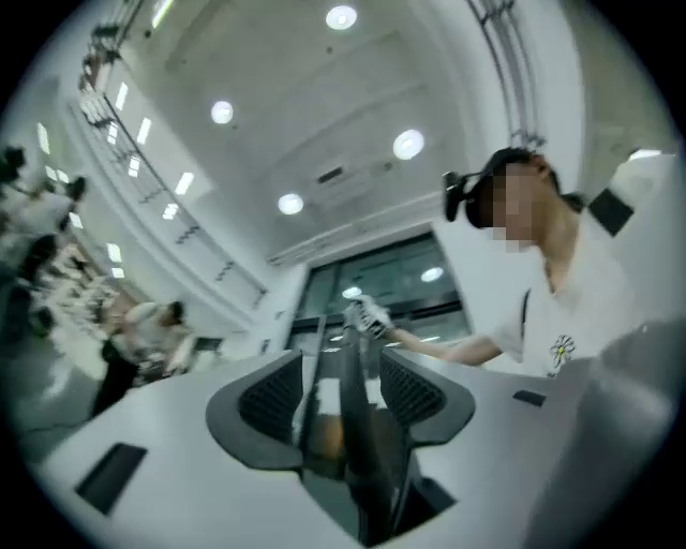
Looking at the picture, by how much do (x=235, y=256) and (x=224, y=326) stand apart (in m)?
2.284

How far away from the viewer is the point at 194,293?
2.760 m

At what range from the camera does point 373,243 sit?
4294mm

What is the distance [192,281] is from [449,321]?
16.550 ft

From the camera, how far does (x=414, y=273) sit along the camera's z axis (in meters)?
3.482

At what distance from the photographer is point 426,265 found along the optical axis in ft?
11.433

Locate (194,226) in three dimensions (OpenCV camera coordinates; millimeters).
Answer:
(-3543, -1084, 3043)

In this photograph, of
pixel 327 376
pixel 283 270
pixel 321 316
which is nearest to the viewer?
pixel 327 376

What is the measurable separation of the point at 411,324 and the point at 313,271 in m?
3.431

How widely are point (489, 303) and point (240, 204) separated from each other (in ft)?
20.863

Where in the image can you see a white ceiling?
[269, 117]

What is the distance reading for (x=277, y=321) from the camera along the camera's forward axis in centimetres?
369.0

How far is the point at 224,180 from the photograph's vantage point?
376.8cm

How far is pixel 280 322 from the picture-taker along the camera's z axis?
362.9 centimetres

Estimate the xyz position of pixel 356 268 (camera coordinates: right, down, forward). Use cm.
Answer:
(40.7, -8.6, 446.2)

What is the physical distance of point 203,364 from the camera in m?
2.974

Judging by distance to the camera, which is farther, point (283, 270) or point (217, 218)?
point (283, 270)
